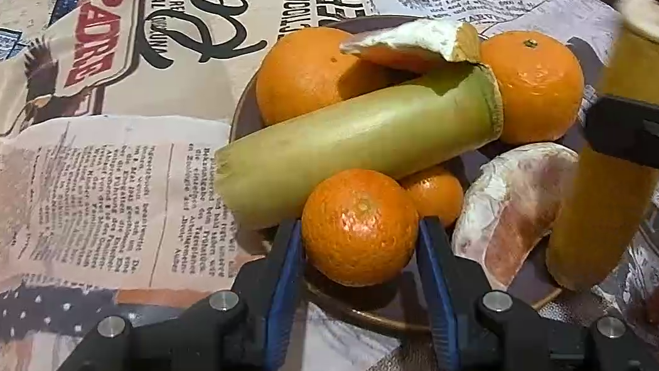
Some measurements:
For a two-finger grasp, how wide is the small mandarin?
about 0.034m

I need the actual distance from the peeled citrus segment at (506, 202) to the dark plate at (413, 316), not the on-screen one.
about 0.064m

Of the small mandarin and the round desk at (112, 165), which one is farther from the camera?
the round desk

